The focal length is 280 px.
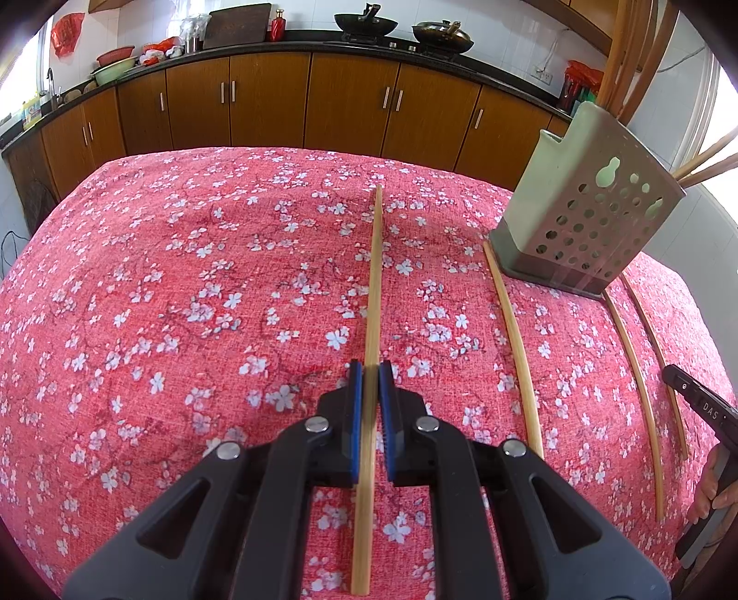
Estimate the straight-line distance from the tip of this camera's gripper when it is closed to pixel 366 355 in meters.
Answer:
0.009

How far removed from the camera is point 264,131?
1109mm

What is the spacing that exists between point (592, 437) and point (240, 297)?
0.224m

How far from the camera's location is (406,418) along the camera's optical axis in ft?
0.263

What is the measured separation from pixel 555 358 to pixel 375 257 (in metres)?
0.134

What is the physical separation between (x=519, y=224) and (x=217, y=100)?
4.654 ft

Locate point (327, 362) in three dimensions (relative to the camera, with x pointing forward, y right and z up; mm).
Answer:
(129, -18, -28)

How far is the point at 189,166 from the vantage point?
0.222 meters

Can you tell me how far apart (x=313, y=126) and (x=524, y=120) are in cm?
101.7

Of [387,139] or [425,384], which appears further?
[387,139]

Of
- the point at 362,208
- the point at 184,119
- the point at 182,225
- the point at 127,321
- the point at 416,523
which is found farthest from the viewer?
the point at 184,119

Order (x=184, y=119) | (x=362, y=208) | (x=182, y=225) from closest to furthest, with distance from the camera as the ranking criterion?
(x=182, y=225), (x=362, y=208), (x=184, y=119)

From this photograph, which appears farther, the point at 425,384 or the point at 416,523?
the point at 425,384

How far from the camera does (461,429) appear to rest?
0.117m

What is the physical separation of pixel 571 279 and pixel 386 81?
3.895 ft

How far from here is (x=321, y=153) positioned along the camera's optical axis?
269 millimetres

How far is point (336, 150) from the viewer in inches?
47.93

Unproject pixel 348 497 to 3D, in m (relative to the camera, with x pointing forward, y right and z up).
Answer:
(0.093, -0.008, -0.078)

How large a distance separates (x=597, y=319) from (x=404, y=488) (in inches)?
8.30

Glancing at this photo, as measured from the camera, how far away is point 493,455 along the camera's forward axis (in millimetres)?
64

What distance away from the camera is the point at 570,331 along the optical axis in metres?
0.168

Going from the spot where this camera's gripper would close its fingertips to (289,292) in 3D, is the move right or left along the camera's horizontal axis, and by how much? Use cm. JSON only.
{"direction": "left", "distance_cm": 4.1}

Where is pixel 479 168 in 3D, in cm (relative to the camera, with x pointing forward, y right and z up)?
(125.9, 57.5, 67.9)

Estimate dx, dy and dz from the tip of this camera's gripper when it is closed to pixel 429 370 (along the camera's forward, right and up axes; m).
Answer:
(0.004, 0.031, 0.001)

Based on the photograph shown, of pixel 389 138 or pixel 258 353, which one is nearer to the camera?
pixel 258 353

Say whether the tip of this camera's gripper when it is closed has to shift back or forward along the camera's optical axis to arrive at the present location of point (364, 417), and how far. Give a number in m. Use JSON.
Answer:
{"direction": "back", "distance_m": 0.019}

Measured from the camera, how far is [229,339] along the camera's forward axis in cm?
12.5
